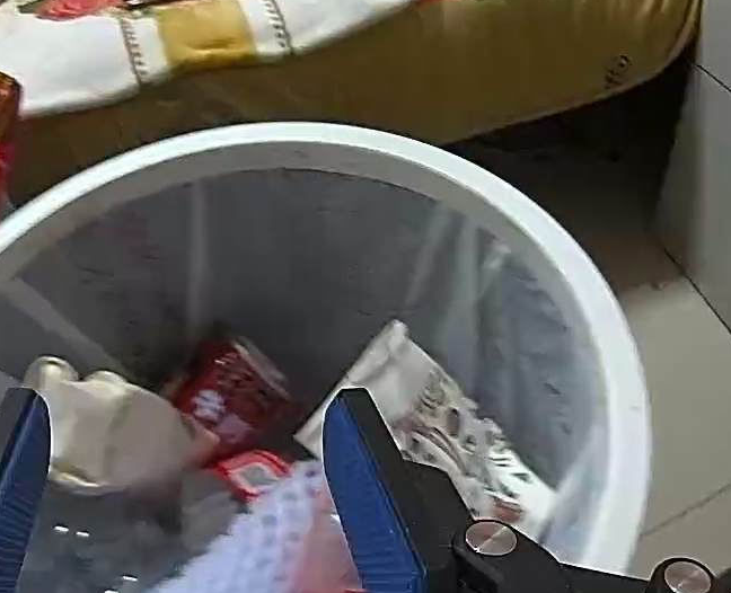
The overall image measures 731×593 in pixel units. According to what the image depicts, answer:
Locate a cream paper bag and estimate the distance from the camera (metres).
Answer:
[112,419], 0.210 metres

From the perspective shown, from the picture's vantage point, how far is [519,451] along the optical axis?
10.41 inches

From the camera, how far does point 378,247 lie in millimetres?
280

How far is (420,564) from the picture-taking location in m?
0.08

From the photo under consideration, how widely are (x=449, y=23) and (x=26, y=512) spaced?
0.60 m

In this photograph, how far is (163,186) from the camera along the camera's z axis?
0.27m

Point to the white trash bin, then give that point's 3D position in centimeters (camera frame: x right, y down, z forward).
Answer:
[523,211], at (5.4, -2.7, 23.1)

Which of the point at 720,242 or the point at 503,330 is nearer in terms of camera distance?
the point at 503,330

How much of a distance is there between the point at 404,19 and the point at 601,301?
459 millimetres

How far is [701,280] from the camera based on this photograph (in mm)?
839

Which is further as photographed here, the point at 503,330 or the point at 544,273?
the point at 503,330

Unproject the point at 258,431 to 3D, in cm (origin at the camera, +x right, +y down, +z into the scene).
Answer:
(-4.4, 5.8, 29.3)

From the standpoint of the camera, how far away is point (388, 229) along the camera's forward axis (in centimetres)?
27.4

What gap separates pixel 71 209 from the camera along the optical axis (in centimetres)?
25.1

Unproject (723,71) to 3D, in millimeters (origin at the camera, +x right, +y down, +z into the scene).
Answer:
(409, -226, 667)

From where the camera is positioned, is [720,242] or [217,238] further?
[720,242]

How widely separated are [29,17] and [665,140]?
2.682 ft

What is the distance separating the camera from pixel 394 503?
9.1 centimetres

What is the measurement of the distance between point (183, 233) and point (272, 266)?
0.04 metres

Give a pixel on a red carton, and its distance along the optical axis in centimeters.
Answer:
(230,380), 29.3 centimeters
